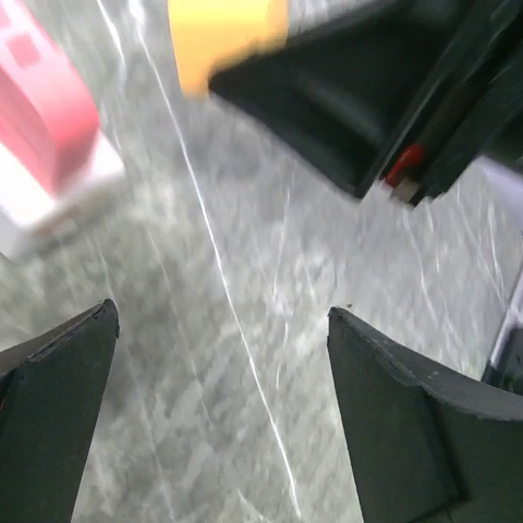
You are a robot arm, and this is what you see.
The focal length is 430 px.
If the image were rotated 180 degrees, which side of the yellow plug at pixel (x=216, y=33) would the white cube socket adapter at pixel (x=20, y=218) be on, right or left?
right
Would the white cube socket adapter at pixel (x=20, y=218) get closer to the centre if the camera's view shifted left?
yes
